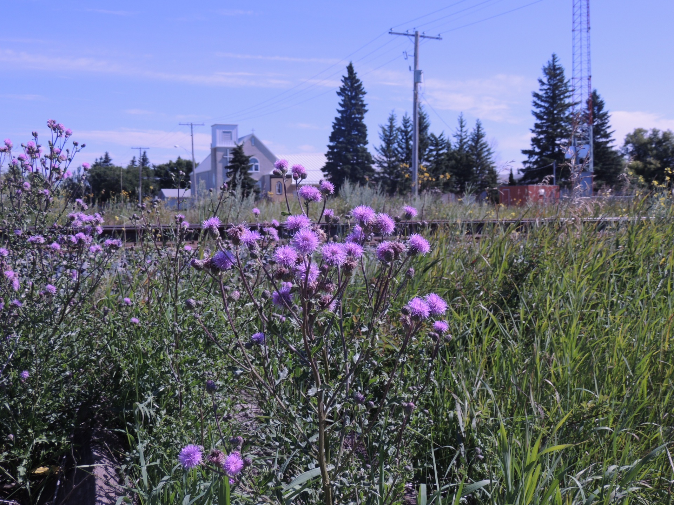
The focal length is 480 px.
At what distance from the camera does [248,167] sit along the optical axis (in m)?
44.0

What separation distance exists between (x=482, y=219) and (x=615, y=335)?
2.77m

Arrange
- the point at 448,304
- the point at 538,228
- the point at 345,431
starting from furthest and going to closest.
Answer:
the point at 538,228 > the point at 448,304 > the point at 345,431

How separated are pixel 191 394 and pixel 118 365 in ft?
2.19

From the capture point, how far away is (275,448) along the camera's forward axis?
7.66 feet

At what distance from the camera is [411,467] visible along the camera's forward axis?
6.32ft

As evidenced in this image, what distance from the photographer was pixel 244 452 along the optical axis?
2.11 m

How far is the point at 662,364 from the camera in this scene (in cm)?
282

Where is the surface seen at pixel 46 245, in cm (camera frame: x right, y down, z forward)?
(-215, -5, 358)

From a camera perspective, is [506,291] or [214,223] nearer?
[214,223]

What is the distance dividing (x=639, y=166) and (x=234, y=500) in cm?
5265

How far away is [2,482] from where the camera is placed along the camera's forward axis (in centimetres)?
264

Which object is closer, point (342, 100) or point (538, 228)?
point (538, 228)

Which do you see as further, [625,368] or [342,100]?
[342,100]

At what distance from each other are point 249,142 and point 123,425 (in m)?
70.5

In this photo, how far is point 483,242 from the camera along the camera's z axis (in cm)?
466

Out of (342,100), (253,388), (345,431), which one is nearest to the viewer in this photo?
(345,431)

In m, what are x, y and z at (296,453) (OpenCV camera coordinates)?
(-0.16, 0.81, 1.94)

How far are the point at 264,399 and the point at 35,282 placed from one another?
1.99m

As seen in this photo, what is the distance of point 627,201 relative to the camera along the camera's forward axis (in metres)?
6.59

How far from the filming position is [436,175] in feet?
168

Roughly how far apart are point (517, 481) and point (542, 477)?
99 mm

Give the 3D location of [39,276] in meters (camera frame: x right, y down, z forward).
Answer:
(-2.01, 0.16, 3.26)
